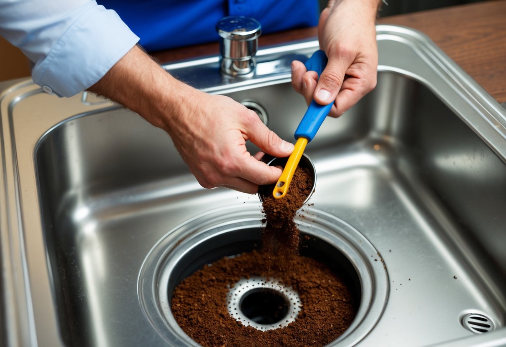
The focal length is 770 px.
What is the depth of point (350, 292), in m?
0.970
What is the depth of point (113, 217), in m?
1.044
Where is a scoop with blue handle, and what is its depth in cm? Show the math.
Position in the image: (304, 128)
Endpoints: (282, 197), (323, 52)
Size in the image = √((323 - 282)² + (197 - 52)²) = 151 px
Real size ≈ 17.7 cm
Distance from the camera = focal length × real size / size in the image = 770 × 17.7 / 151 = 90.3 cm
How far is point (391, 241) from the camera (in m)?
1.000
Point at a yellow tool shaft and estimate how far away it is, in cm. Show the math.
Position in the image: (289, 169)
Endpoints: (276, 198), (304, 137)
Size in the image = √((304 - 276)² + (198 - 137)²) = 67 px
Real size ≈ 7.5 cm
Distance from the camera = focal length × real size / size in the image = 770 × 7.5 / 67 = 86.2 cm
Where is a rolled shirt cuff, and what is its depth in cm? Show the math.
Position in the image: (84, 52)
Endpoints: (43, 87), (122, 21)
Size in the image = √((122 - 43)² + (87 - 21)²) = 103 px
Real size ≈ 11.3 cm
Distance from the camera = focal length × real size / size in the image = 770 × 11.3 / 103 = 84.5 cm
